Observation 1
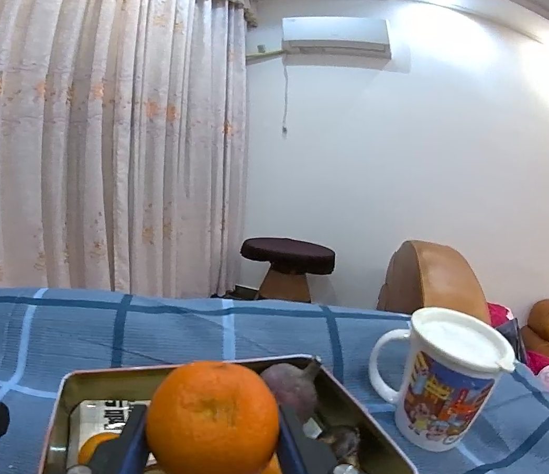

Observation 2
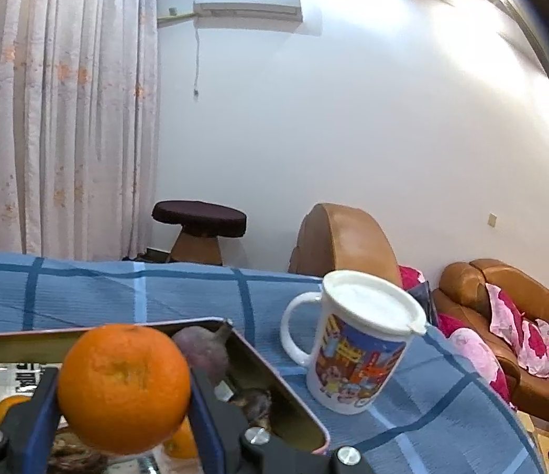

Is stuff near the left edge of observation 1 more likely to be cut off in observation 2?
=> yes
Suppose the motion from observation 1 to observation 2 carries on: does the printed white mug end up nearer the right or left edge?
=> left
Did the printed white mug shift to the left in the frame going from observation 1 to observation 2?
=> yes
